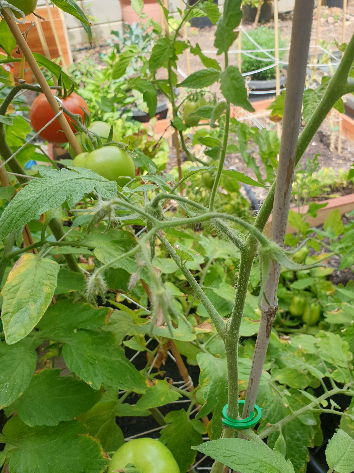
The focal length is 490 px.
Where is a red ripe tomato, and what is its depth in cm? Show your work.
Pixel: (48, 114)
Opposite edges: (32, 126), (85, 102)
Apparent size = sqrt((85 - 32)**2 + (126 - 102)**2) = 58 px
Actual size ~ 6.4 cm
Distance = focal length * actual size / apparent size = 490 * 6.4 / 58 = 54.1 cm
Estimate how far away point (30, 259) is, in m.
0.451
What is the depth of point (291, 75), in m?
0.336
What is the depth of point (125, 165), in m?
0.466
